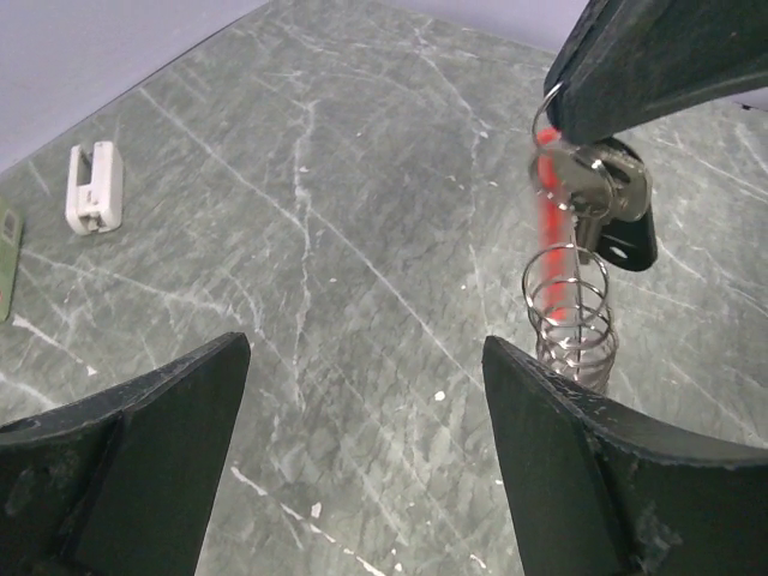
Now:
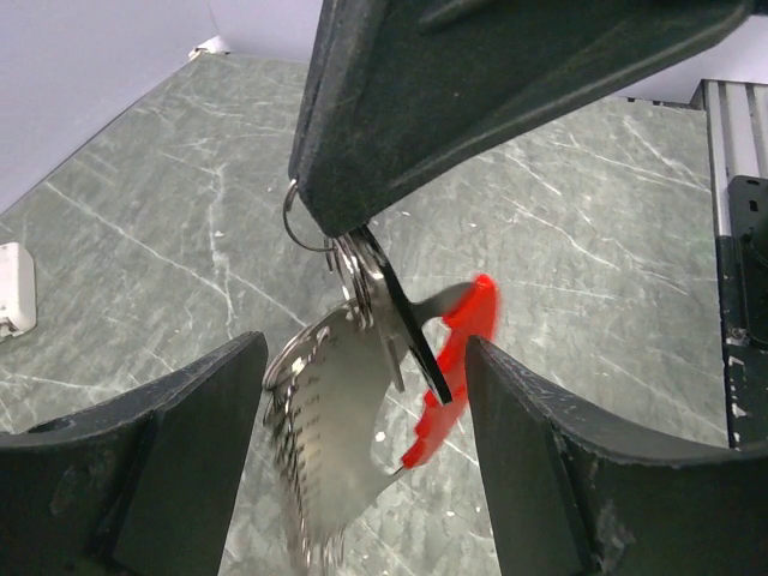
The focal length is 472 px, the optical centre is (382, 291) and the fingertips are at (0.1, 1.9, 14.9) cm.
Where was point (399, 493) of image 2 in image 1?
[451, 453]
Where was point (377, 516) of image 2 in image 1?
[427, 470]
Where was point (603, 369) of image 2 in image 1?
[672, 376]
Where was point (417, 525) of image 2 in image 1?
[465, 485]
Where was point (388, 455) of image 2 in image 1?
[445, 415]
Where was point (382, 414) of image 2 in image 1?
[444, 374]
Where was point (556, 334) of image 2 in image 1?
[629, 332]
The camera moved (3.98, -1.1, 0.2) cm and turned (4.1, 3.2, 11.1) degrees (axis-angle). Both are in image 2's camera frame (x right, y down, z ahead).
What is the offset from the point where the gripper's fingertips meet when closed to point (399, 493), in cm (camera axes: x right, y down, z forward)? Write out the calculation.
Same point in image 1: (451, 453)
Lens distortion: small
With the camera's turn undone = (451, 453) rotated by (-4.1, -3.2, -11.1) degrees = (460, 476)
Shift in x = 460 - 399 = 61 px
Pixels from centre = 460 - 382 = 78 px
Depth = (focal length × move right - pixels from centre × move ahead) / shift = (472 × 3.98 - 78 × 0.2) / 61 = (1878.56 - 15.6) / 61 = 1862.96 / 61 = 30.5 cm
Right of the camera ≈ 1.0 cm
Down from the camera ≈ 13.2 cm
From the fingertips = (right, down, depth) - fingertips = (1.0, 13.2, 30.5) - (0.1, 1.9, 14.9) = (0.9, 11.3, 15.6) cm
Between the fingers? no
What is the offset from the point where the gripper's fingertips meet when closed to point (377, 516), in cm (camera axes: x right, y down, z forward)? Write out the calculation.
Same point in image 1: (427, 470)
Lens distortion: small
With the camera's turn undone = (427, 470) rotated by (-4.1, -3.2, -11.1) degrees = (439, 498)
Shift in x = 439 - 377 = 62 px
Pixels from centre = 439 - 382 = 57 px
Depth = (focal length × move right - pixels from centre × move ahead) / shift = (472 × 3.98 - 57 × 0.2) / 62 = (1878.56 - 11.4) / 62 = 1867.16 / 62 = 30.1 cm
Right of the camera = (x - centre x) × depth / focal length = (377 - 382) × 30.1 / 472 = -0.3 cm
Down from the camera = (y - centre y) × depth / focal length = (516 - 291) × 30.1 / 472 = 14.3 cm
From the fingertips = (right, down, depth) - fingertips = (-0.3, 14.3, 30.1) - (0.1, 1.9, 14.9) = (-0.4, 12.4, 15.2) cm
Between the fingers? no
